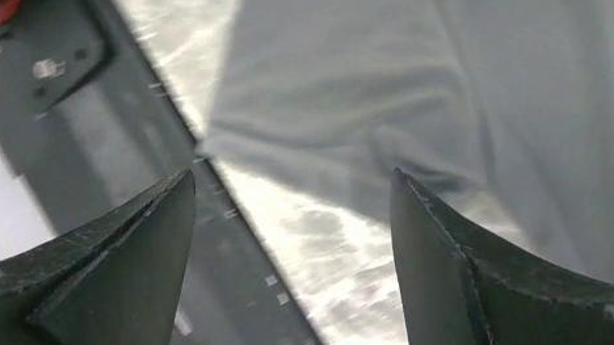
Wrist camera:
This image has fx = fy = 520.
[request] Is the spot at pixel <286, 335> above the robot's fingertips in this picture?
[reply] No.
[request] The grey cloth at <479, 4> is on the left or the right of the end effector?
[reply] My answer: right.
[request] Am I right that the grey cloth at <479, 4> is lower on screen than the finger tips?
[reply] No.
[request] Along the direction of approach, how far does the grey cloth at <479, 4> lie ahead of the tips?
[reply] Something like 92 mm.
